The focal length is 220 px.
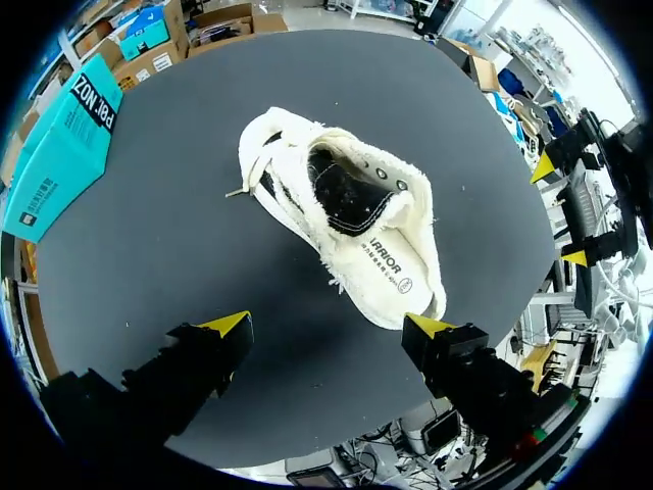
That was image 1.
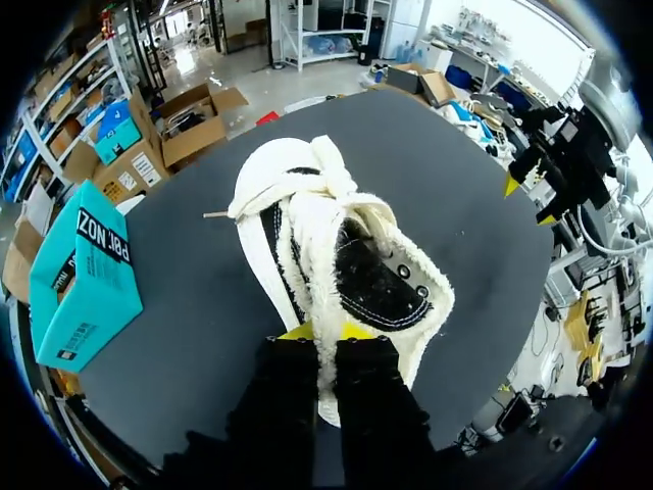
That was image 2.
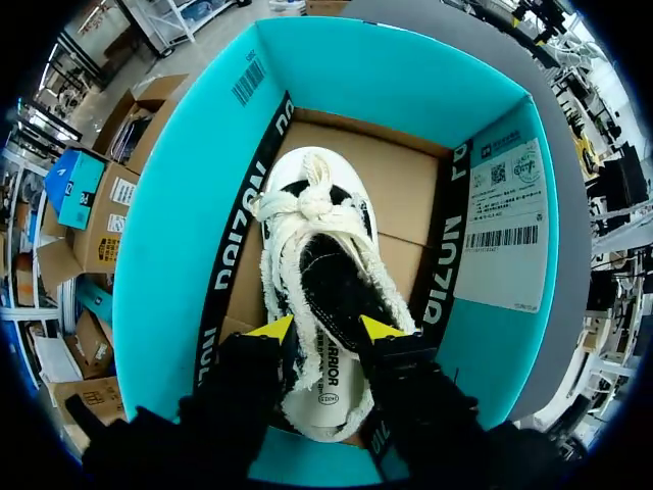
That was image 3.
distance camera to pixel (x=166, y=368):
10.4 centimetres
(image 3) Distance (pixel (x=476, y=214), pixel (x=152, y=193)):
22.2 centimetres
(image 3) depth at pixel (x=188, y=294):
12.7 centimetres
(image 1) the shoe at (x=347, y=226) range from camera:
13.0 centimetres
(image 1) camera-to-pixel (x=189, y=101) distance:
22.4 centimetres
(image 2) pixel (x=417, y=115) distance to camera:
47.9 centimetres
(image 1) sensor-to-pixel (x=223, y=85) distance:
23.8 centimetres
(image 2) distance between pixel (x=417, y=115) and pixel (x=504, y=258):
42.0 centimetres
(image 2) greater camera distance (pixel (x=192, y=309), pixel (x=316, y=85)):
Pixel (x=316, y=85)
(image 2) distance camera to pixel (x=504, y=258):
30.0 centimetres
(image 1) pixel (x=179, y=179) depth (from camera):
20.2 centimetres
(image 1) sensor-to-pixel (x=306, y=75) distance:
26.2 centimetres
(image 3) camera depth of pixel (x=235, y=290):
20.6 centimetres
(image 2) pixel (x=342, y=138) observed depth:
40.7 centimetres
